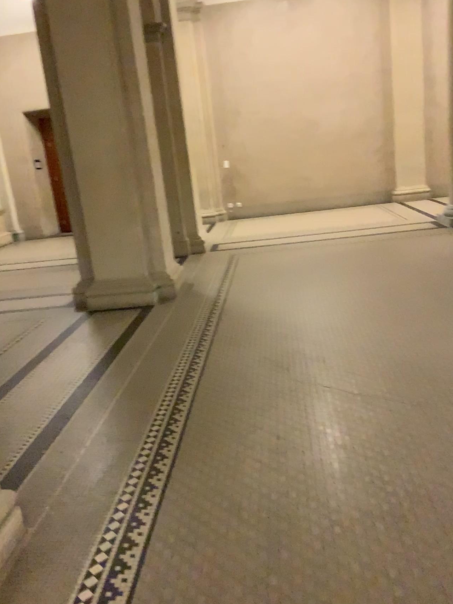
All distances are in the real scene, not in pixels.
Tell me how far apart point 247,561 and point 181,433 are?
3.46 feet

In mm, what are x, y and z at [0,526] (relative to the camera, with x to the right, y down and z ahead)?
(-827, 823, 2081)

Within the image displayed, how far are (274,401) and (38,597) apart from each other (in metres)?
1.63

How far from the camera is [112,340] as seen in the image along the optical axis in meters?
4.60

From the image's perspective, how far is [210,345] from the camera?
13.9 ft

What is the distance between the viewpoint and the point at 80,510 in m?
2.39

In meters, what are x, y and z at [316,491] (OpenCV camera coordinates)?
(0.37, 0.78, 2.34)

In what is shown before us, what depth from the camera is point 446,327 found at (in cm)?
406

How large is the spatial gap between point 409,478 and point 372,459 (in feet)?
0.65

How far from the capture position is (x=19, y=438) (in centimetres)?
307

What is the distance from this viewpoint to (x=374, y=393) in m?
3.16

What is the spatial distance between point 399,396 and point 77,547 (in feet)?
5.98

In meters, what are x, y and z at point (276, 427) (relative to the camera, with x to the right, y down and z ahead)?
(0.26, 0.65, 2.91)

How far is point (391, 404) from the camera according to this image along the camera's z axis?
301 centimetres

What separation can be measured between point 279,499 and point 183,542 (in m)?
0.43

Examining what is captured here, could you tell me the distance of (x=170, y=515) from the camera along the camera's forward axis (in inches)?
90.9

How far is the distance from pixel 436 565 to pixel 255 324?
285cm

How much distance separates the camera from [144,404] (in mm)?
3377
